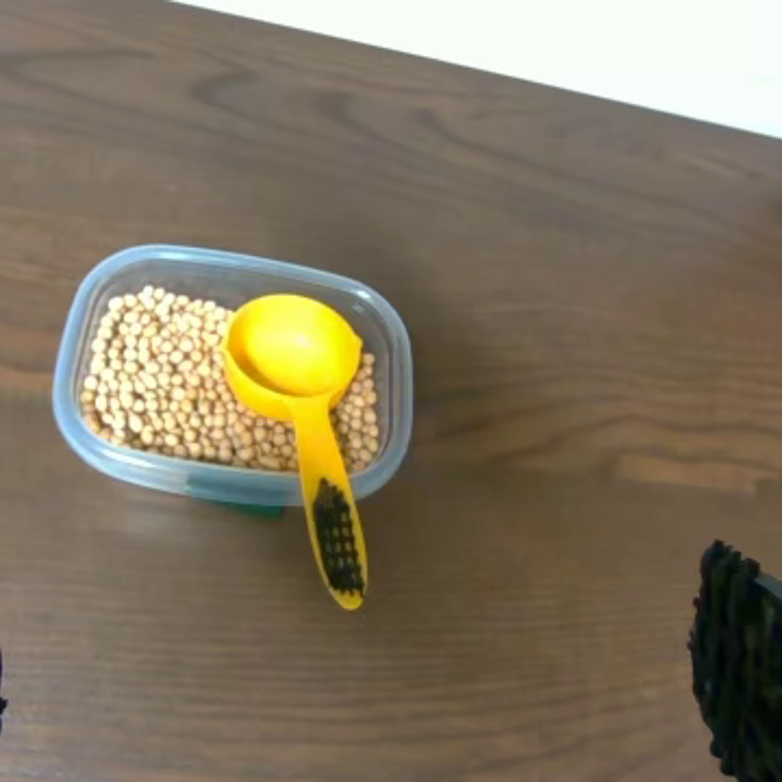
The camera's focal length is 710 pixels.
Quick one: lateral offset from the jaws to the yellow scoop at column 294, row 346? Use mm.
left by 16 mm
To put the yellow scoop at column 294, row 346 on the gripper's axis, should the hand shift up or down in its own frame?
down
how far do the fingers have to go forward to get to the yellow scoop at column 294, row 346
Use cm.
approx. 25.4 cm
